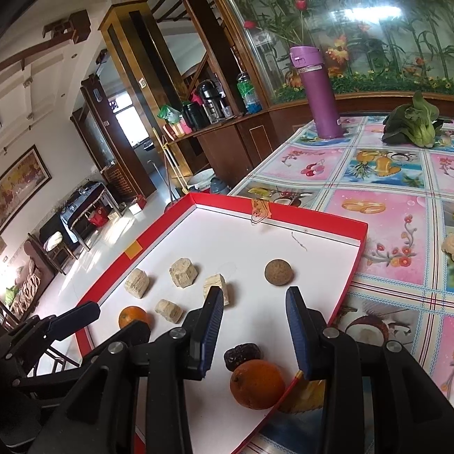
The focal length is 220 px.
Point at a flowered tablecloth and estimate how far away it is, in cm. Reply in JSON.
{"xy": [413, 181], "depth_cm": 22.2}
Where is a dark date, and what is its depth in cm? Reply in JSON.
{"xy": [241, 354], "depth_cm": 12.7}
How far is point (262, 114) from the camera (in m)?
1.26
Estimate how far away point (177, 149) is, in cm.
181.5
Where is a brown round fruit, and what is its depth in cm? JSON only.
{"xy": [278, 272], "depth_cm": 17.0}
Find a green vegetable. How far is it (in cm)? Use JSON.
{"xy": [413, 122], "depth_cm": 24.9}
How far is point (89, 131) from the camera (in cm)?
305.6
